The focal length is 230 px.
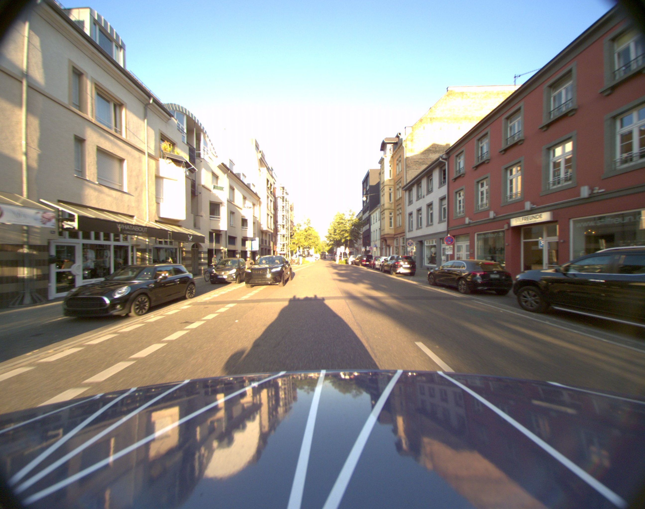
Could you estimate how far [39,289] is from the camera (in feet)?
25.7

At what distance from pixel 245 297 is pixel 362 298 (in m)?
4.90

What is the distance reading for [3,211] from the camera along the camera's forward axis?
6063 mm

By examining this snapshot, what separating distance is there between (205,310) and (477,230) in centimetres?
1619

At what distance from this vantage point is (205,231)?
19025mm

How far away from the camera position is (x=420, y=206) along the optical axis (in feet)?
77.5

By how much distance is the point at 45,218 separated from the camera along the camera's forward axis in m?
6.95

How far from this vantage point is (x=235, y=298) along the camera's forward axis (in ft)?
30.6

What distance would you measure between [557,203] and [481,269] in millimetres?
4737

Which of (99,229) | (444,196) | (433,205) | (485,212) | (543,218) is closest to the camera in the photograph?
(99,229)

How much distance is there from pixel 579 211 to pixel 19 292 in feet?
66.0

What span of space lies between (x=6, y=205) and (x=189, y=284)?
5055 millimetres

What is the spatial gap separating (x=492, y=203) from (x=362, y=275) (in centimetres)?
946

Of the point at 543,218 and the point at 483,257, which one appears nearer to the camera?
the point at 543,218

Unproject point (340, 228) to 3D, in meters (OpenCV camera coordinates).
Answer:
(3.16, -5.40, 43.37)

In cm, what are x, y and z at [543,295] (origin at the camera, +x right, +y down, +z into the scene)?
(590, 105, 608)

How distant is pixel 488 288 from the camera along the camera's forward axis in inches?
342

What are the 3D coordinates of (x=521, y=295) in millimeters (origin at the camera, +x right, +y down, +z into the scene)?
(5764, 1111, 6601)

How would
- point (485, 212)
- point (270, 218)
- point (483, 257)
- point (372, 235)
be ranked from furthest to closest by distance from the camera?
point (372, 235), point (270, 218), point (483, 257), point (485, 212)

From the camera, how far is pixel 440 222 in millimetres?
19489

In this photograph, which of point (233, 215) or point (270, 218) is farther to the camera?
point (270, 218)

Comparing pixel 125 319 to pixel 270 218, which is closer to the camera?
pixel 125 319

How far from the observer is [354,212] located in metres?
42.2
